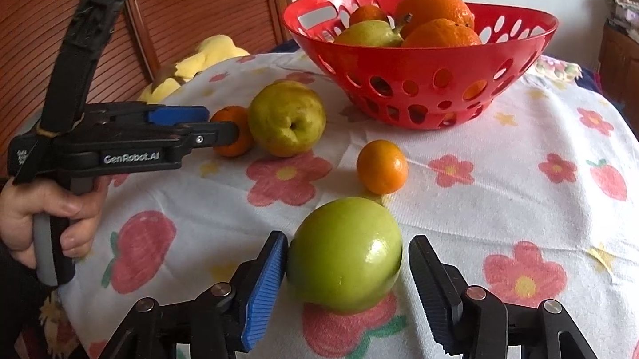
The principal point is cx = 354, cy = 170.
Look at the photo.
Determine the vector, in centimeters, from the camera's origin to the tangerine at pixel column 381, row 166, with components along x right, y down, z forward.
[1.9, 0.0, 16.2]
